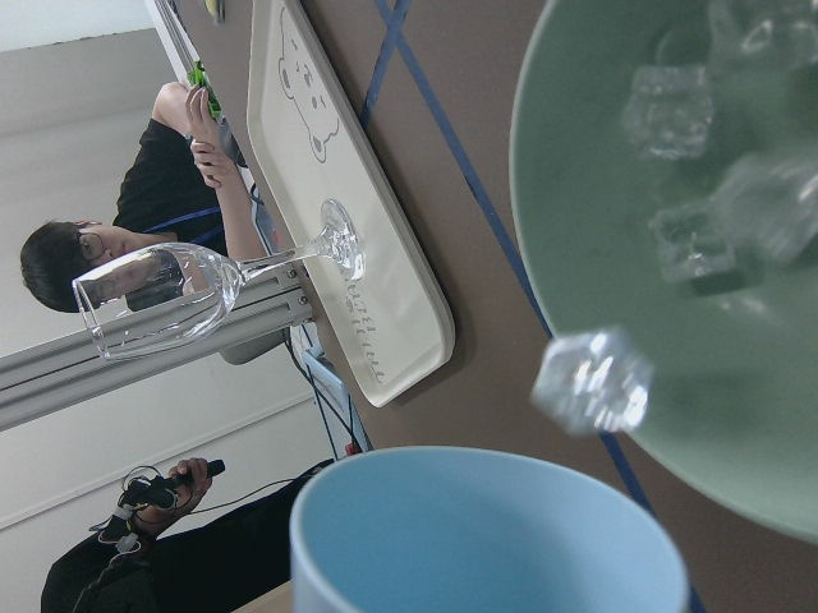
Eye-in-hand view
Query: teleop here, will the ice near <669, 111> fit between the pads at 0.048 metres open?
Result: yes
